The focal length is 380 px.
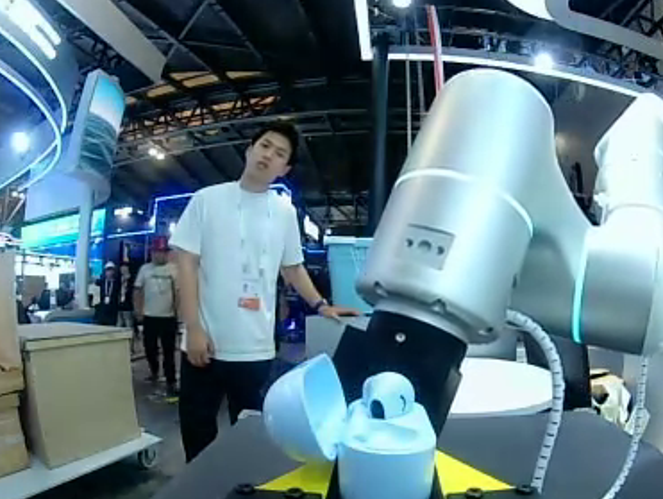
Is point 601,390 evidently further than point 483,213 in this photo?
Yes

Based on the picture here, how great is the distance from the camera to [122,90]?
339.6 cm

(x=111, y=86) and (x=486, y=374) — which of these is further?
(x=111, y=86)

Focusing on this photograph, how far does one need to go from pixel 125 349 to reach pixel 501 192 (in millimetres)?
1843

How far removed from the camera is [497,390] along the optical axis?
849 millimetres

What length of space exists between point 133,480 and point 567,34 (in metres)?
4.726

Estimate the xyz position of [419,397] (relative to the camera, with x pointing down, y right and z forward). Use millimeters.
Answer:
(77, 45, 182)

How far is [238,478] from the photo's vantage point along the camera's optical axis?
0.396 meters

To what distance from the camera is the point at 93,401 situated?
1371 millimetres

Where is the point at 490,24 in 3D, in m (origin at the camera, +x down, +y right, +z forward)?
(-2.186, 1.358, 2.845)

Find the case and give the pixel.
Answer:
[381, 455]

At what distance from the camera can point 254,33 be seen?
145.61 inches

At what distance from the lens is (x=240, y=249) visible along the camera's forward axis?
1278 millimetres

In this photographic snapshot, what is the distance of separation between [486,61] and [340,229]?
3683 mm

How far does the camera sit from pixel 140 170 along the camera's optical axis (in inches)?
256.27

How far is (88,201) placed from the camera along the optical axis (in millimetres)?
3089

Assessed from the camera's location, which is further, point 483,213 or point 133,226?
point 133,226

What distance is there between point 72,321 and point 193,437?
199.2cm
